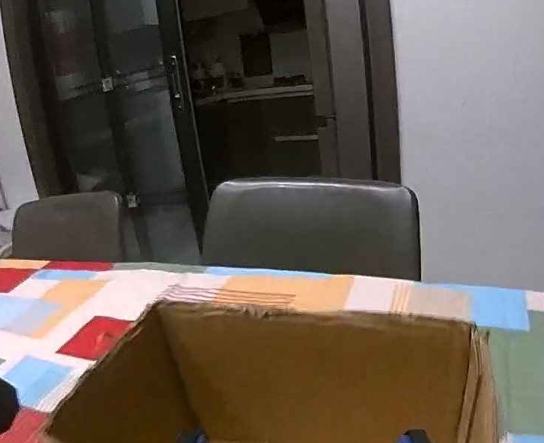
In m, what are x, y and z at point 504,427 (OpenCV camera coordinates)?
(0.210, 0.177, 0.344)

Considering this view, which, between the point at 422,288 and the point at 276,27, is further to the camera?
the point at 276,27

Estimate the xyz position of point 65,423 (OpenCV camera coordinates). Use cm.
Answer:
(-12.3, 11.2, 23.1)

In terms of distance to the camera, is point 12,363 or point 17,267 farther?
point 17,267

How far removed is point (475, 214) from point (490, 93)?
37.3 cm

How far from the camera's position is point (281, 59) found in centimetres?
378.0

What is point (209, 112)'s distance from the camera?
351.2cm

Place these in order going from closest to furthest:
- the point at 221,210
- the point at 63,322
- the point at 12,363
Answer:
the point at 12,363 < the point at 63,322 < the point at 221,210

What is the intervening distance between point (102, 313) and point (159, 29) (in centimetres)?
125.7

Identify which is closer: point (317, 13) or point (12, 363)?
point (12, 363)

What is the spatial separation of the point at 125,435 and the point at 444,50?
48.24 inches

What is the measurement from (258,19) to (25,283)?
3394 mm

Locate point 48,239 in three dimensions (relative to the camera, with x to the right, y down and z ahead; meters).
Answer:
(-0.500, 0.021, 0.949)

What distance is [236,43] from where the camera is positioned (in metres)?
3.835

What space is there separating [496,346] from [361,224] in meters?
0.297

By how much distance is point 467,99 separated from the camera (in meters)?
1.188

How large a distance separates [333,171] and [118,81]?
926mm

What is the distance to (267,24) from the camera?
12.055ft

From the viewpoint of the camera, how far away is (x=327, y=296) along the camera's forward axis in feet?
1.989

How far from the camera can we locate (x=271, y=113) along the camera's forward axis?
3.534m

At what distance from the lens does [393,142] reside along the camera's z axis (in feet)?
4.333

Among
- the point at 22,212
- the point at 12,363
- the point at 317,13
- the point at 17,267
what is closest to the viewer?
the point at 12,363

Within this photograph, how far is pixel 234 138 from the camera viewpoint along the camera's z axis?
371.2cm
